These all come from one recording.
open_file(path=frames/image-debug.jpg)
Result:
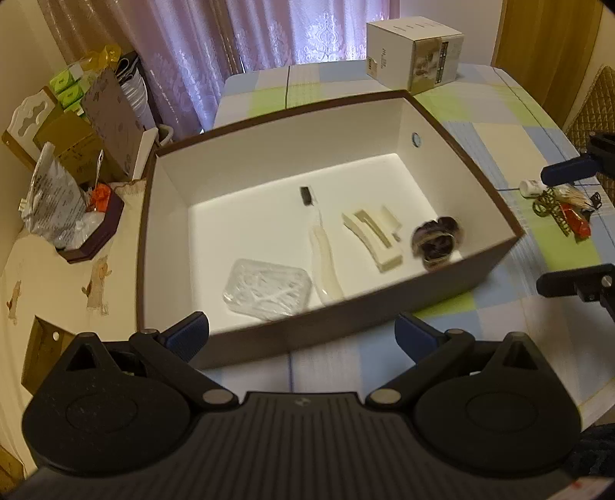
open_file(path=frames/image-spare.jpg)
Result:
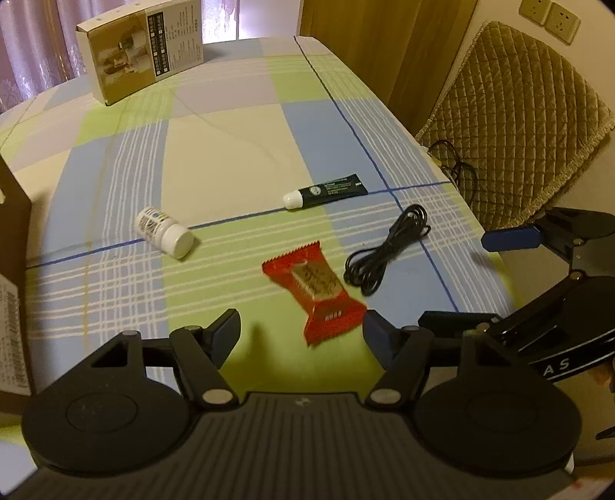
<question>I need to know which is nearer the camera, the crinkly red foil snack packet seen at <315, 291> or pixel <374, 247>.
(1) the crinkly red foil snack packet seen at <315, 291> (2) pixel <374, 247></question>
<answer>(1) the crinkly red foil snack packet seen at <315, 291></answer>
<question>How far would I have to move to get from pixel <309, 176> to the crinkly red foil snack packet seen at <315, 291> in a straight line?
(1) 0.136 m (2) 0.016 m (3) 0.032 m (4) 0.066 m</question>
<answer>(1) 0.136 m</answer>
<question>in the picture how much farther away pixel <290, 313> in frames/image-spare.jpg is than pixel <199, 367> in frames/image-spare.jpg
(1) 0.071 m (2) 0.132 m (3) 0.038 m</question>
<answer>(2) 0.132 m</answer>
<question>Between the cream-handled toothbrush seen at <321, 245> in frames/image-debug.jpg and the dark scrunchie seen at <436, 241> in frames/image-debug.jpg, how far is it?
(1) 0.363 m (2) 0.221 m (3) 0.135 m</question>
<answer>(3) 0.135 m</answer>
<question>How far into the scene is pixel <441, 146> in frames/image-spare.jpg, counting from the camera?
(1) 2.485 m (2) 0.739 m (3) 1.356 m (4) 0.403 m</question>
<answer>(2) 0.739 m</answer>
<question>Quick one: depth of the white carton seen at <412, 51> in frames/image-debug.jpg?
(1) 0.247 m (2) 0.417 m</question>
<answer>(2) 0.417 m</answer>
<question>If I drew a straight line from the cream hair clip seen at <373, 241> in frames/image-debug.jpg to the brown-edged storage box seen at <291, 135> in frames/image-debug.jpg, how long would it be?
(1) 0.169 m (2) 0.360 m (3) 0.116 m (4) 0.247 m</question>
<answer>(1) 0.169 m</answer>
